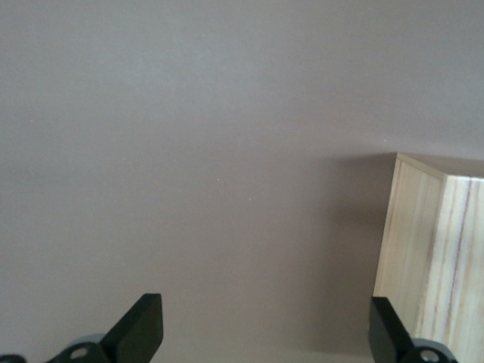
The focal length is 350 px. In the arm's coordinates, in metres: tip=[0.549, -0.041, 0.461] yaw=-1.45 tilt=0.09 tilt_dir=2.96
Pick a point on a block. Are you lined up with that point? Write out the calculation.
Block: pixel (477, 273)
Spot straight below the gripper: (289, 173)
Gap right in the image ~ 0.234 m
Gap up in the image ~ -0.098 m
Image right, in the arm's axes = (cos(yaw), sin(yaw)) = (cos(-1.45), sin(-1.45)) = (0.121, -0.993)
Image up, in the arm's axes = (-sin(yaw), cos(yaw)) = (0.993, 0.121)
Move = gap right * image right + gap up * image up = 0.234 * (0.121, -0.993) + (-0.098) * (0.993, 0.121) = (-0.069, -0.244) m
Goal = tip + move = (0.549, -0.041) + (-0.069, -0.244) = (0.480, -0.285) m
Distance to move = sqrt((-0.069)**2 + (-0.244)**2) = 0.254 m
Lined up (within 0.02 m)? 0.254 >= 0.02, so no
